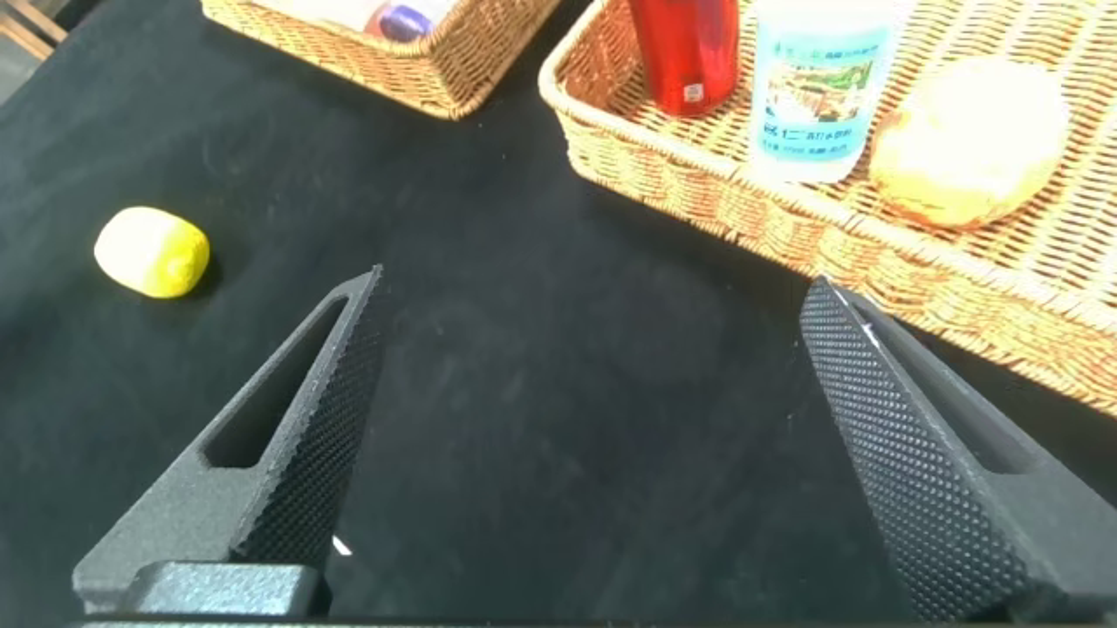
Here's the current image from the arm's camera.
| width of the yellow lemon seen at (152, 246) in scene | 3.0 inches. |
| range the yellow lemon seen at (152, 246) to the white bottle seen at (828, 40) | 17.3 inches. |
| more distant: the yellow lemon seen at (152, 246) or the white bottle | The yellow lemon. |
